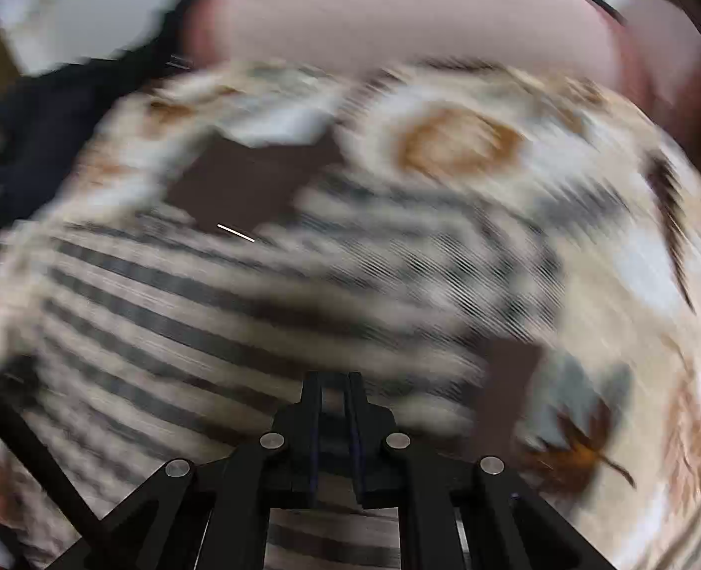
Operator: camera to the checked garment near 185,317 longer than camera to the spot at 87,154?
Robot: no
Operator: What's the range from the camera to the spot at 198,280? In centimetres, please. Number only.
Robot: 19.1
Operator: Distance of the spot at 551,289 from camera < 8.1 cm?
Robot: no
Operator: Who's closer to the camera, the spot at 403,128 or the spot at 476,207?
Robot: spot at 476,207
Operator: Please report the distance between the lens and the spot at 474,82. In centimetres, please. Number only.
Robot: 31.4
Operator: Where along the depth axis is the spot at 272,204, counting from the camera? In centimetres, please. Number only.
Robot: 20.7
